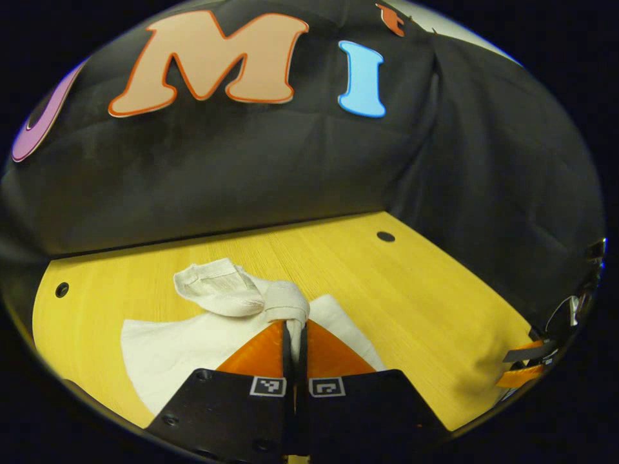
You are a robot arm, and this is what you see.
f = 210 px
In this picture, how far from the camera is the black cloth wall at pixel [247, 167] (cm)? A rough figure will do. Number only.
38
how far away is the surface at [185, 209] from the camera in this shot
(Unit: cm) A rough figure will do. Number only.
36
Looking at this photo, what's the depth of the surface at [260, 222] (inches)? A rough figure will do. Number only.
19
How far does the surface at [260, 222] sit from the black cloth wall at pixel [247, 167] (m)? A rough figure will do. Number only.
0.15
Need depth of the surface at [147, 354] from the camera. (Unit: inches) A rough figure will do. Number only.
7
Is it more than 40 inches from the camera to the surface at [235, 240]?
No
